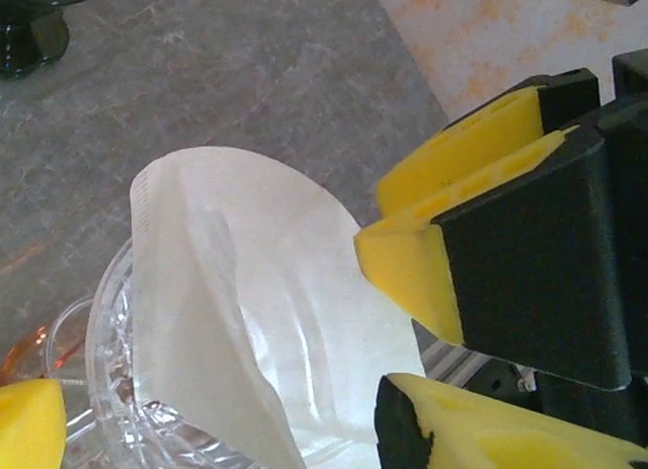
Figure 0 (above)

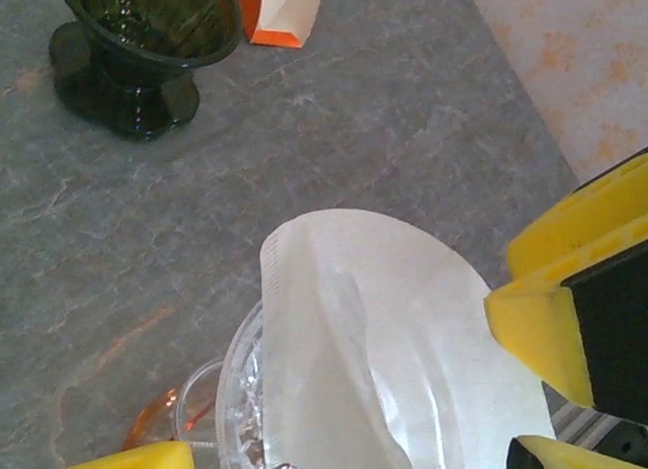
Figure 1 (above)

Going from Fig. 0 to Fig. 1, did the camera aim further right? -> No.
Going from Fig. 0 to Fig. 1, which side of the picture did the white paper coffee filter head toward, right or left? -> Right.
